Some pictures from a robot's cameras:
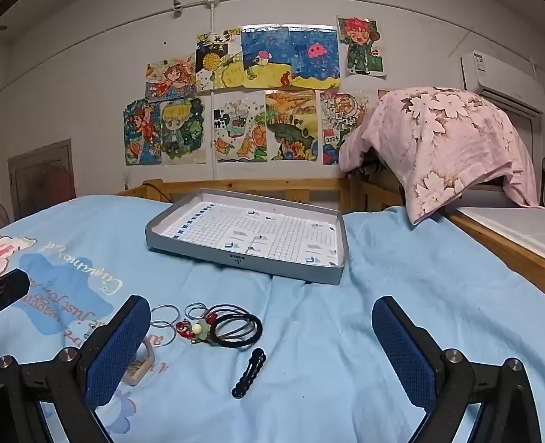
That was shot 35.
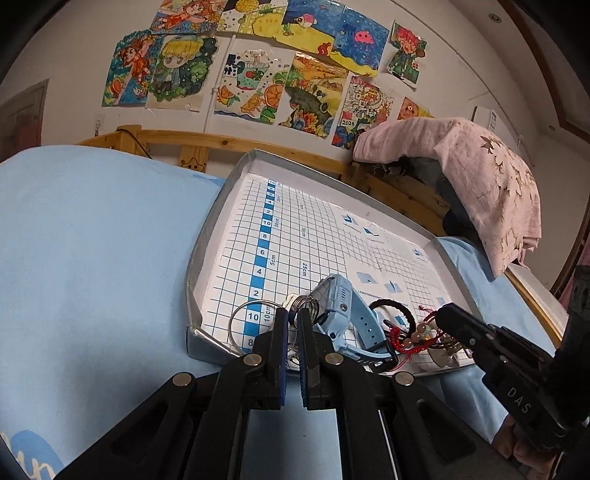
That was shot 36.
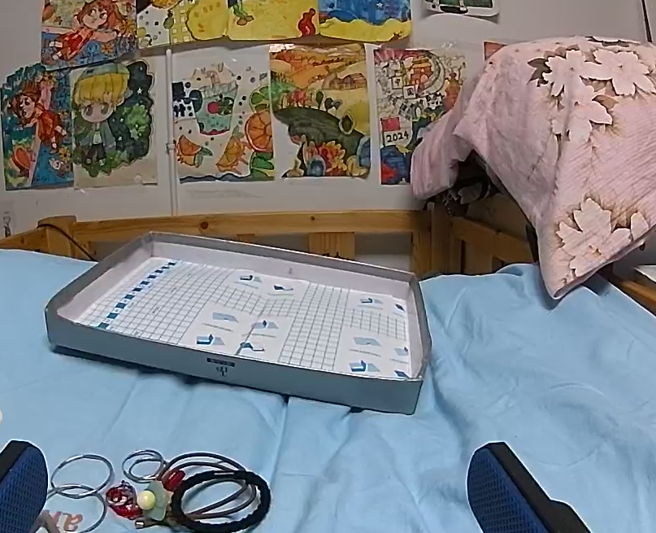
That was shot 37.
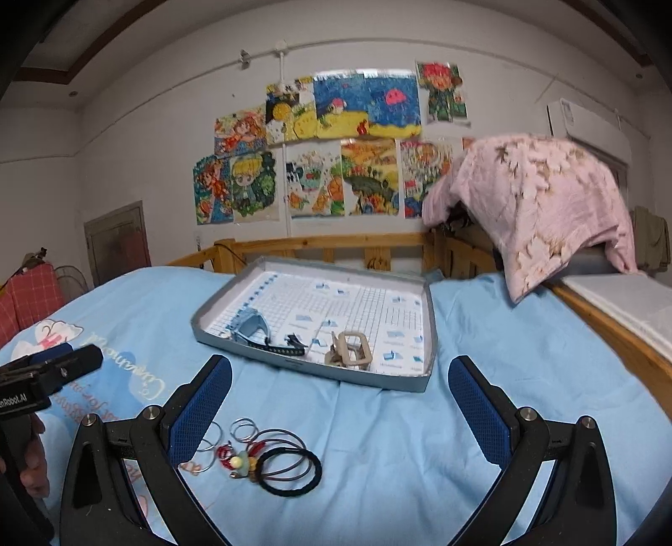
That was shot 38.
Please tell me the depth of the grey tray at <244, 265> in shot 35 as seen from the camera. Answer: 40.6 cm
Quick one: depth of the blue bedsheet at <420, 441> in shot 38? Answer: 19.8 cm
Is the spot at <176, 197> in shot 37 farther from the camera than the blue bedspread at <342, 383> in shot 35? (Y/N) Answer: Y
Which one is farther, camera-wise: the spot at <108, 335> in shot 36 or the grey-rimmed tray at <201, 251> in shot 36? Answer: the grey-rimmed tray at <201, 251> in shot 36
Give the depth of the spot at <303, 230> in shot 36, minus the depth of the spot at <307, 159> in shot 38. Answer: -88.1 cm
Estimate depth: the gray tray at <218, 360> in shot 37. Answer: 39.1 cm
